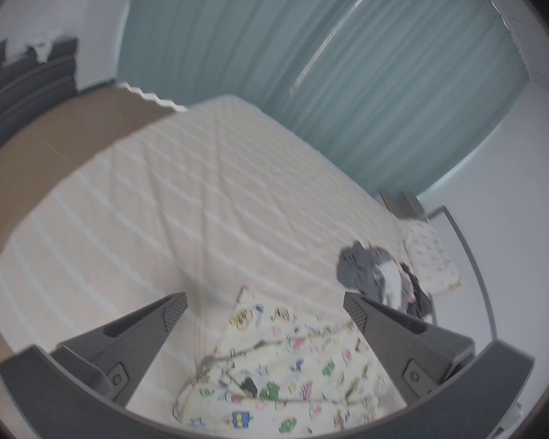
> Where along the depth axis is the spot at pixel <313, 142>, counting from the camera (millimeters)? No need to be exact.
1318 mm
> Where along the depth axis is the spot at pixel <283, 341>, counting from the camera (millimeters)? No need to be exact.
323 mm
> Where along the depth axis is the spot at pixel <177, 254>, counting from the camera (millimeters)? No need to be exact.
310 mm
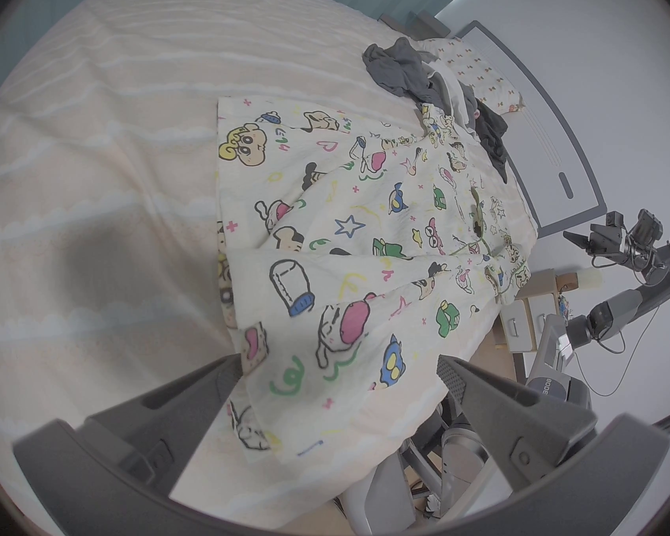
> Where along the depth axis is the spot at pixel <493, 351>, counting from the camera (millimeters)? No need to be exact.
1114 mm
> Where along the depth axis is the spot at pixel <485, 257>, counting from the camera (millimeters)? No need to be exact.
269 mm
> Where along the depth axis is the spot at pixel <493, 271>, counting from the camera (millimeters)? No need to be exact.
296 mm
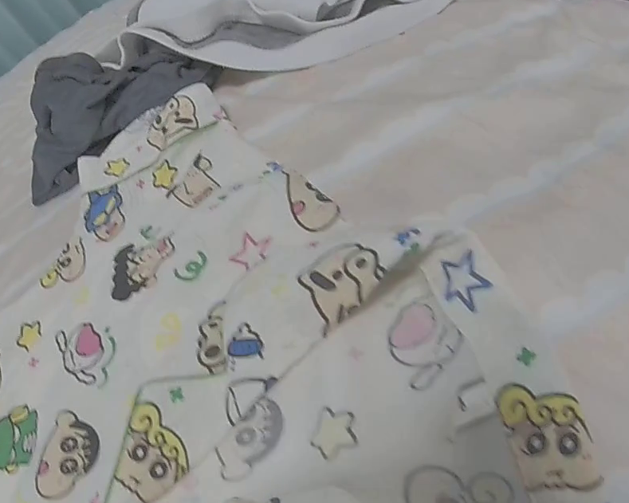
> Where along the depth axis is the spot at pixel <172, 375>, counting from the camera (millimeters)? No need to be exact.
206 mm
> Where along the depth axis is the spot at pixel <402, 367>, counting from the camera (millimeters)? No need to be exact.
182 mm
> Where along the depth axis is the spot at pixel <321, 300>, counting from the camera (millimeters)? No need to be exact.
193 mm
